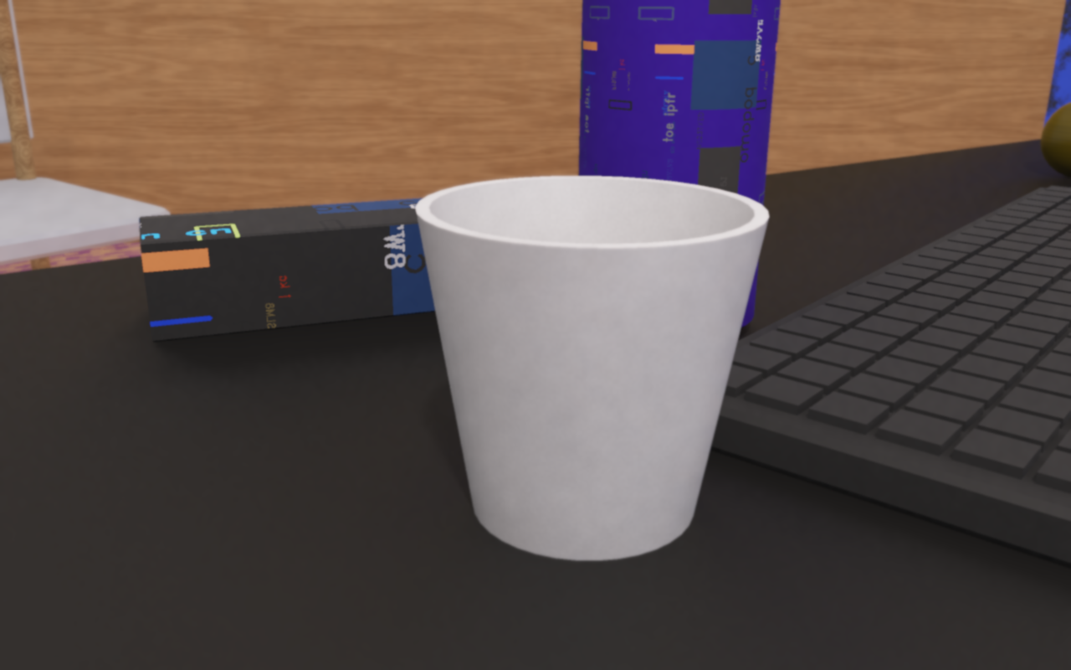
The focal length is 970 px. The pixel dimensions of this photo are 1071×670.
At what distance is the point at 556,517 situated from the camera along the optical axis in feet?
0.708

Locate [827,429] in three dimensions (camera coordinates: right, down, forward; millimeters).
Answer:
(77, 25, 256)

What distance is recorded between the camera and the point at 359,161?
119.85 inches

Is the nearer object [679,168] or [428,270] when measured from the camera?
[428,270]

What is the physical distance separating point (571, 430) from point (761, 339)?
12.9cm

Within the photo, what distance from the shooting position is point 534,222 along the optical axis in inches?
10.09

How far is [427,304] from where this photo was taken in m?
0.392

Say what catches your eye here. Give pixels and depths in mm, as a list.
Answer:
- cup [588, 349]: 195 mm

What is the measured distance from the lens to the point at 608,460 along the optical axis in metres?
0.208

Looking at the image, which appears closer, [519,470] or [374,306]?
[519,470]

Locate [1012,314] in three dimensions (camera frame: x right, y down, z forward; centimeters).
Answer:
(17.2, -0.7, 34.9)

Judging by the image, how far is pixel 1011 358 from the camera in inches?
11.79

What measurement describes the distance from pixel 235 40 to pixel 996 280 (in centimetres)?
285.8

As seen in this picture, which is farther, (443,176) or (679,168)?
(443,176)

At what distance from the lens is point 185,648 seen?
0.189 meters

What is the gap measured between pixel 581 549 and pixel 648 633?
0.029 m

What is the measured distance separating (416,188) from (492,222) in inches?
113.97

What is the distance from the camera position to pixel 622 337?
0.194 metres
